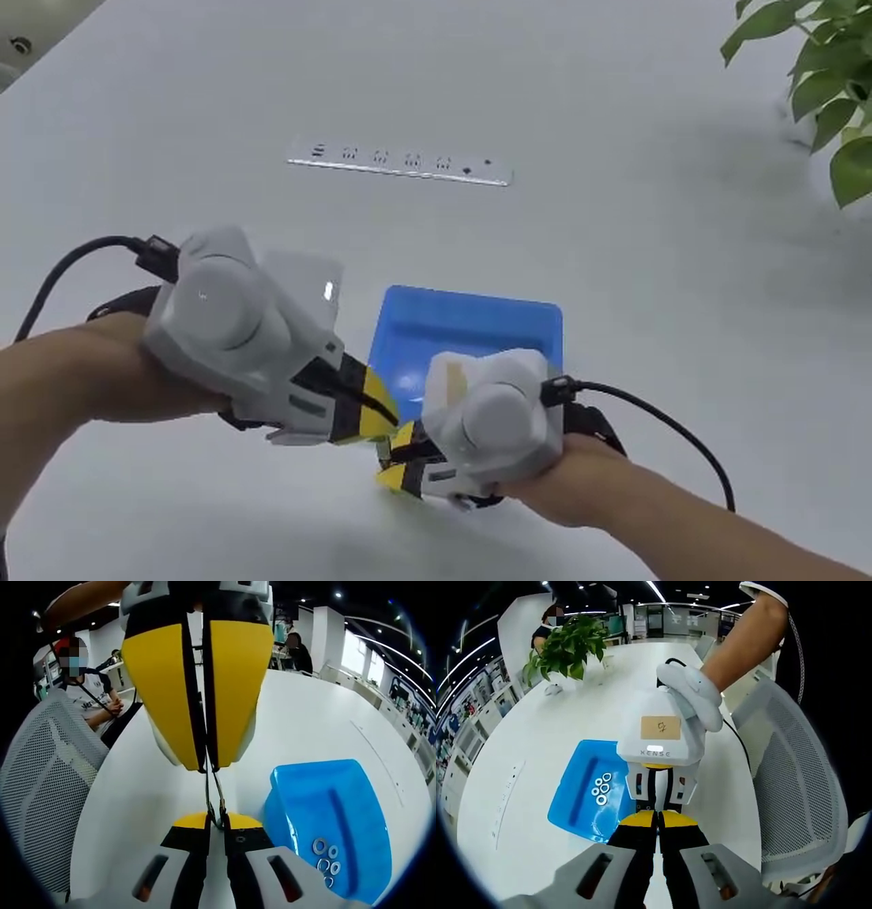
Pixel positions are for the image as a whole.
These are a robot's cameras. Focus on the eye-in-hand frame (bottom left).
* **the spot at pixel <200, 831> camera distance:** 77 mm
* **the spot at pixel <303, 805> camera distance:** 132 mm
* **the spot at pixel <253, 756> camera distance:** 192 mm
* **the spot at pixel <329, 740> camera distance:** 221 mm
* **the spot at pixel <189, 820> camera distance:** 89 mm
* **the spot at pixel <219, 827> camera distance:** 122 mm
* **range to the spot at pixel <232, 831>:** 77 mm
